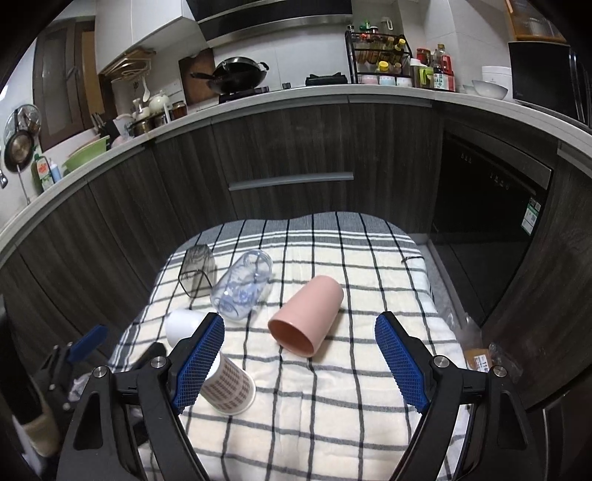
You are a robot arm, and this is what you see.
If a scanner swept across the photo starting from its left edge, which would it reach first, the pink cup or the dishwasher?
The pink cup

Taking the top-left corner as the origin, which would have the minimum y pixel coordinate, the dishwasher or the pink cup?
The dishwasher

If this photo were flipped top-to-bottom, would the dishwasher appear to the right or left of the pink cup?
Right

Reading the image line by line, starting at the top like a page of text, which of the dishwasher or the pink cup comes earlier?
The dishwasher

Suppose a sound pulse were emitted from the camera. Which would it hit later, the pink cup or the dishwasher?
The dishwasher

